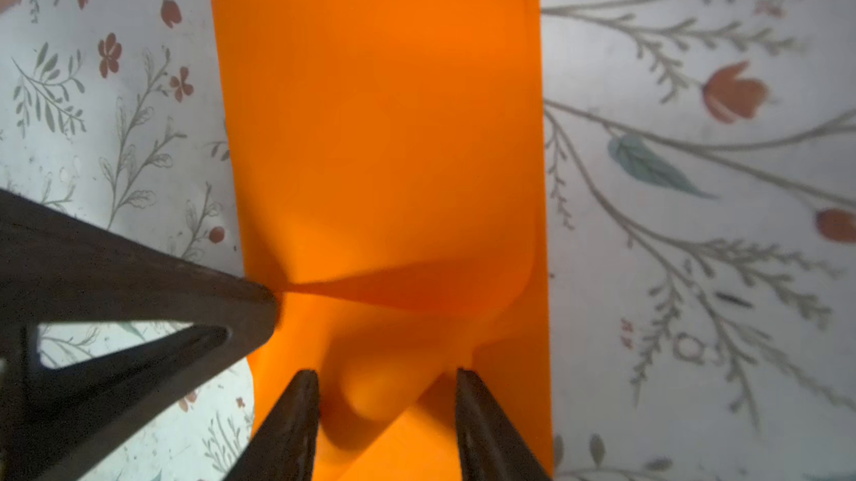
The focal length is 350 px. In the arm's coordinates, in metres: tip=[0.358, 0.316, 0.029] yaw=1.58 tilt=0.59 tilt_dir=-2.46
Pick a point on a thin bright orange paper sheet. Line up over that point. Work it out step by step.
Thin bright orange paper sheet: pixel (377, 22)
Spot straight below the gripper: (397, 373)
Offset right in the picture ≈ -0.004 m
Offset up in the picture ≈ 0.097 m
Picture right, in the arm's axes = (cos(yaw), sin(yaw)) = (cos(1.58), sin(1.58)) = (-0.009, 1.000)
Picture up, in the arm's axes = (-sin(yaw), cos(yaw)) = (-1.000, -0.009)
Move = offset right × picture right + offset up × picture up = -0.004 × (-0.009, 1.000) + 0.097 × (-1.000, -0.009) = (-0.097, -0.005) m
Target = tip + move = (0.358, 0.316) + (-0.097, -0.005) = (0.261, 0.311) m
Distance to move = √((-0.097)² + (-0.005)²) = 0.097 m
Lined up already (within 0.02 m)? 0.097 ≥ 0.02, so no
